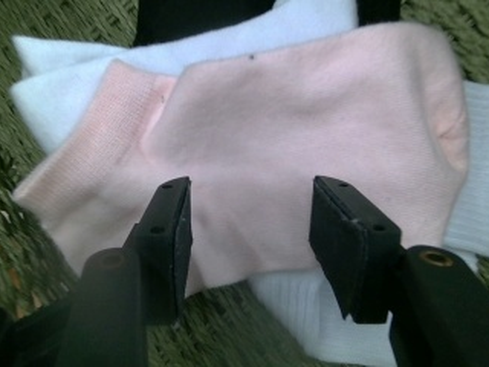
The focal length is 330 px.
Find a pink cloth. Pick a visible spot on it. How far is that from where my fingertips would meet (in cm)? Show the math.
Where the fingertips would meet: at (248, 202), depth ≈ 11.2 cm
Pink cloth: at (341, 107), depth ≈ 12.0 cm
Forward = object depth − fingertip depth = 12.0 − 11.2 = 0.8 cm
Right of the fingertips ≈ 3.4 cm
Down from the fingertips ≈ -3.4 cm
Distance = √(forward² + right² + down²) = √(0.8² + 3.4² + (-3.4)²) = 4.9 cm
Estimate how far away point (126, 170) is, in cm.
12.2
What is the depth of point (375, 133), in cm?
11.9
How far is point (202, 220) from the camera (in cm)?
12.5
